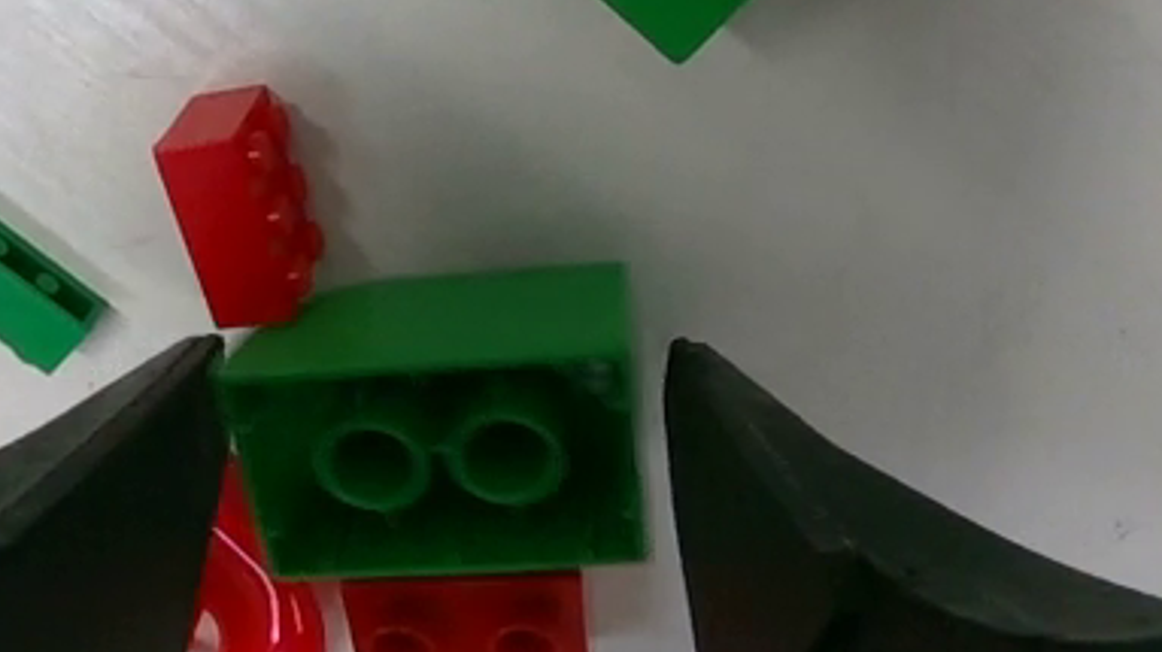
Imagine someone sliding the little red brick at pixel (241, 201) over to the tiny green plate at pixel (1, 277). Right or left, in the image?
A: right
B: left
B
Is the little red brick at pixel (241, 201) on the right-hand or left-hand side of the green brick at pixel (438, 407) in this picture?
A: right
B: left
B
Up or down: where is the tiny green plate at pixel (1, 277) in the image relative to the green brick at pixel (438, 407)?
A: up
B: down
A
If the robot picked up the green brick at pixel (438, 407) and carried it over to the little red brick at pixel (241, 201), would it move up or down in the image?
A: up
B: down
A
